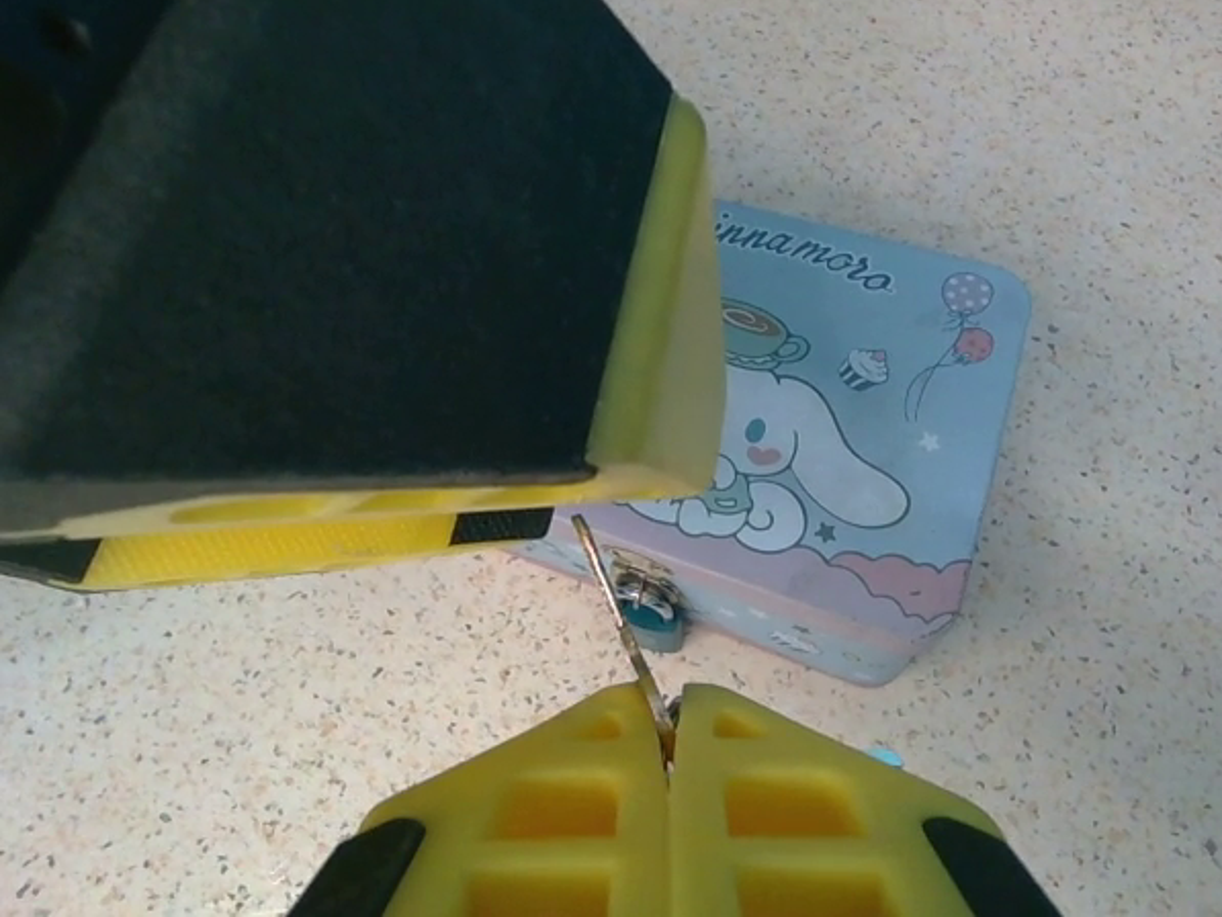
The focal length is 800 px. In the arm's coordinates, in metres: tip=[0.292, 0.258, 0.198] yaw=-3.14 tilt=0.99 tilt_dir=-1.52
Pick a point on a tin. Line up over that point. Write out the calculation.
Tin: pixel (901, 488)
Going straight down, the gripper lands at: (711, 838)
Offset right in the picture ≈ 0.058 m
Offset up in the picture ≈ 0.083 m
Picture right, in the arm's axes = (cos(yaw), sin(yaw)) = (cos(-3.14), sin(-3.14)) = (-1.000, -0.002)
Picture up, in the arm's axes = (-sin(yaw), cos(yaw)) = (0.002, -1.000)
Move = offset right × picture right + offset up × picture up = 0.058 × (-1.000, -0.002) + 0.083 × (0.002, -1.000) = (-0.058, -0.083) m
Target = tip + move = (0.292, 0.258) + (-0.058, -0.083) = (0.234, 0.175) m
Length of the move = √((-0.058)² + (-0.083)²) = 0.101 m
Lined up already (within 0.02 m)? 0.101 ≥ 0.02, so no
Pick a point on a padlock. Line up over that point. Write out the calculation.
Padlock: pixel (653, 615)
Going straight down, the gripper lands at: (711, 838)
Offset right in the picture ≈ -0.015 m
Offset up in the picture ≈ 0.063 m
Picture right, in the arm's axes = (cos(yaw), sin(yaw)) = (cos(-3.14), sin(-3.14)) = (-1.000, -0.002)
Picture up, in the arm's axes = (-sin(yaw), cos(yaw)) = (0.002, -1.000)
Move = offset right × picture right + offset up × picture up = -0.015 × (-1.000, -0.002) + 0.063 × (0.002, -1.000) = (0.015, -0.063) m
Target = tip + move = (0.292, 0.258) + (0.015, -0.063) = (0.307, 0.195) m
Length of the move = √(0.015² + (-0.063)²) = 0.065 m
Lined up already (within 0.02 m)? 0.065 ≥ 0.02, so no
